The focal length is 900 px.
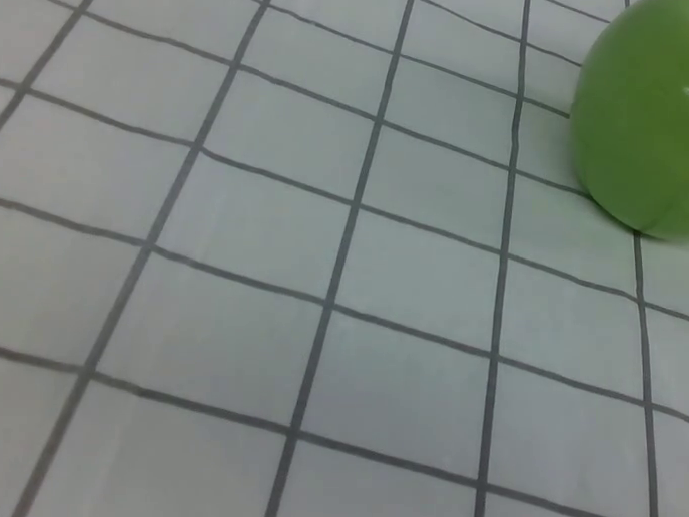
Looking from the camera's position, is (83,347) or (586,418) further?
(586,418)

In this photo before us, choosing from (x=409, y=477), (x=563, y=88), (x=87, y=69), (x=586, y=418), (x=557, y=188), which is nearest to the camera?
(x=409, y=477)

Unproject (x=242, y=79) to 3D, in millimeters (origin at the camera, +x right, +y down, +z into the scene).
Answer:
(-32, -58, 297)

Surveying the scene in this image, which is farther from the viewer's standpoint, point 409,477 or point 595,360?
point 595,360

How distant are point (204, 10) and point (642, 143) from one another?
152 millimetres

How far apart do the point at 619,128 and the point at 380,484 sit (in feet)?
0.439

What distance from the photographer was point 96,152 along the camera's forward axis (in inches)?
10.28

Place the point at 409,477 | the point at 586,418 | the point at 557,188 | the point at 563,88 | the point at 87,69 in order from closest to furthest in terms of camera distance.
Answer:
the point at 409,477 < the point at 586,418 < the point at 87,69 < the point at 557,188 < the point at 563,88

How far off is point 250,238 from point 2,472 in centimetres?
8.8

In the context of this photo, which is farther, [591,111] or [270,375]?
[591,111]

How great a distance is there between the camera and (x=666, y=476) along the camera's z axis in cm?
24.3

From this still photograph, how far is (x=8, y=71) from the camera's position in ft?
0.889

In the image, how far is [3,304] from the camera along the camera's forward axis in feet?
0.736

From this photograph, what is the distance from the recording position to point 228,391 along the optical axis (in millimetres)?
225

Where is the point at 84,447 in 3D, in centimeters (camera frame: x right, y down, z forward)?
(-5.6, 4.1, 20.7)

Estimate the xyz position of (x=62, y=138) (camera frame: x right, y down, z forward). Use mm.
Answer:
(-77, -33, 261)

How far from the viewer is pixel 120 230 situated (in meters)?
0.247

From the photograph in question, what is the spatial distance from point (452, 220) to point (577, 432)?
0.078m

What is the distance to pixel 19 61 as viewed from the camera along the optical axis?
27.5cm

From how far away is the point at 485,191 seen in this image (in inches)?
11.65

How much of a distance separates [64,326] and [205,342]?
33mm

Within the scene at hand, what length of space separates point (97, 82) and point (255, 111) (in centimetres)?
4.6

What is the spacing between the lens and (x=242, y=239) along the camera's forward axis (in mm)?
256
